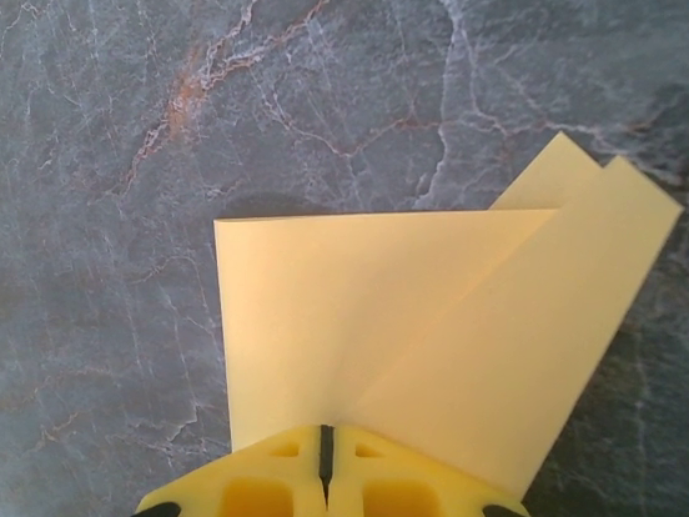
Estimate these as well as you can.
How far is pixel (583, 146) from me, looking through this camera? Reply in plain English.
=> From the viewpoint of this photo, pixel (583, 146) is 6.2 cm away.
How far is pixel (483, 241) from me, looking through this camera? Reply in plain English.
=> From the viewpoint of this photo, pixel (483, 241) is 7.1 cm away.
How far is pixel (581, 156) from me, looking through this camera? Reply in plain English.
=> From the viewpoint of this photo, pixel (581, 156) is 6.2 cm away.
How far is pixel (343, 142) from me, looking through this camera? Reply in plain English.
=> From the viewpoint of this photo, pixel (343, 142) is 8.4 cm away.
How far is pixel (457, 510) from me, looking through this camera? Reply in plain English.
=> From the viewpoint of this photo, pixel (457, 510) is 6.3 cm away.
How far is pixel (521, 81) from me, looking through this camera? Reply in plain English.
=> From the viewpoint of this photo, pixel (521, 81) is 6.6 cm away.
